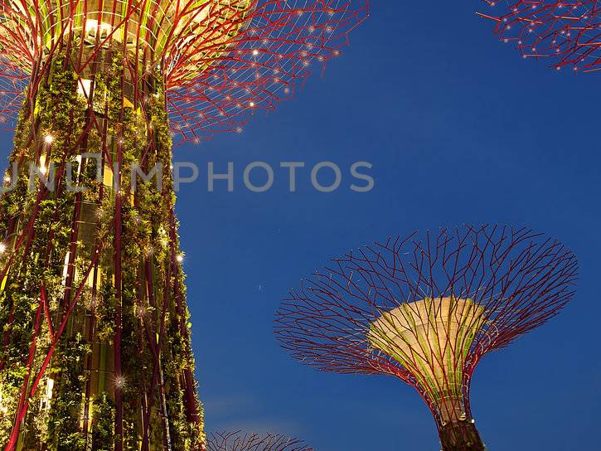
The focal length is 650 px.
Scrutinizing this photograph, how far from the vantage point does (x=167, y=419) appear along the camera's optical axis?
25.1 ft

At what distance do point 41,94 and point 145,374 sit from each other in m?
4.29

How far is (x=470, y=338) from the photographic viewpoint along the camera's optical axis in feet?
61.6

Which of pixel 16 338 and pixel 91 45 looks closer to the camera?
pixel 16 338

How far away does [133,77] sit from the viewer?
9.31m

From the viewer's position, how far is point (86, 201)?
8209 millimetres

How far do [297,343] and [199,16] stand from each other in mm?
11608

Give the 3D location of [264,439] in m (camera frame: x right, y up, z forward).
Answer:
(-1.64, -8.64, 27.28)

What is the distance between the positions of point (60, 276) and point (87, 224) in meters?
0.81

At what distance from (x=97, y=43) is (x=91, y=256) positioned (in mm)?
3201

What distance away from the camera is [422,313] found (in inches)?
756

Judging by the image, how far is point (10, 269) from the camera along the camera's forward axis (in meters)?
7.66

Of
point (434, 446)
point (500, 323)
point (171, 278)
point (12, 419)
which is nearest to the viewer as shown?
point (12, 419)

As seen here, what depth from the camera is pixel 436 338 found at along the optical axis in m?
18.8

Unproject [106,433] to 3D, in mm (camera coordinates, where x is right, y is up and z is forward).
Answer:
(-2162, -2286, 7069)

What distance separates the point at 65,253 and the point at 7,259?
76 cm

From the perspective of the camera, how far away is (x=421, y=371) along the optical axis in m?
18.8

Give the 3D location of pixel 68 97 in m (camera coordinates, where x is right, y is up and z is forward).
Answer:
(-3.33, 1.84, 8.74)

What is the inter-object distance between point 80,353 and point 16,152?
319cm

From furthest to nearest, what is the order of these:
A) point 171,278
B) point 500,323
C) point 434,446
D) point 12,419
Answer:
point 434,446
point 500,323
point 171,278
point 12,419

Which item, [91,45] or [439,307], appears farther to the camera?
[439,307]

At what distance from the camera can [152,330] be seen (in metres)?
7.95

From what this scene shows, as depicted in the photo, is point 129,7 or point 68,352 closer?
point 68,352
